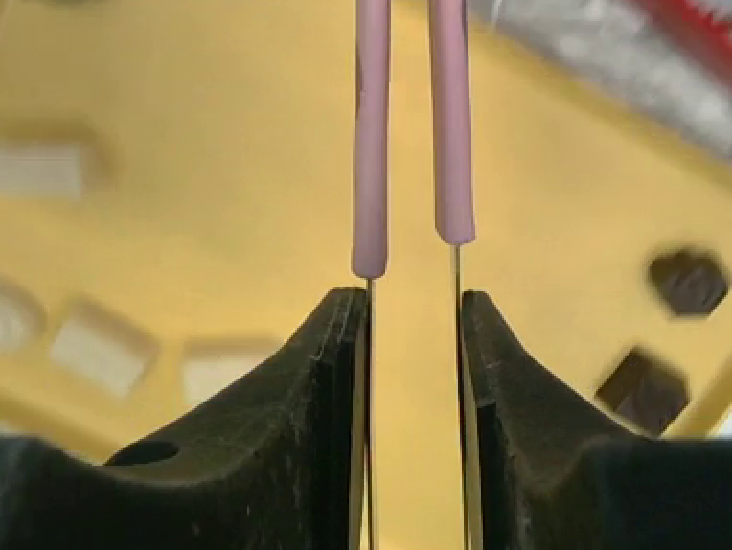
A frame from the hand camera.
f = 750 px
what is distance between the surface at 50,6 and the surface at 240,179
Close to 8.5 centimeters.
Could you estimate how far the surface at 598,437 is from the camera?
Estimated at 7.7 centimeters.
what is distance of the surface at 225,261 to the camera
Its depth is about 28.7 centimeters.
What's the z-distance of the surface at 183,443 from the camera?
Looks like 7.9 centimeters.
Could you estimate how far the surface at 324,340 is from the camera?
Depth: 11.6 centimeters.
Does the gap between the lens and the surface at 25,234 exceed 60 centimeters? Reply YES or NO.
NO
